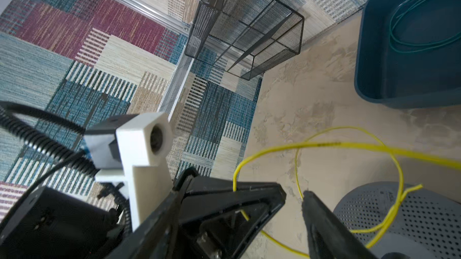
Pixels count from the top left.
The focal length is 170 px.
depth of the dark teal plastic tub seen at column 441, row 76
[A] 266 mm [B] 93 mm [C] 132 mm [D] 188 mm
A

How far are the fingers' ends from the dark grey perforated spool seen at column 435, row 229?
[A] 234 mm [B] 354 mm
A

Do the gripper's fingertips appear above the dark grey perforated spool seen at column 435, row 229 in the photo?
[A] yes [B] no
A

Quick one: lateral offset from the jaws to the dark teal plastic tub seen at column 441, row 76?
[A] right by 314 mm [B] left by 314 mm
A

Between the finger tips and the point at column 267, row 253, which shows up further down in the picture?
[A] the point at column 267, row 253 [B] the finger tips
A

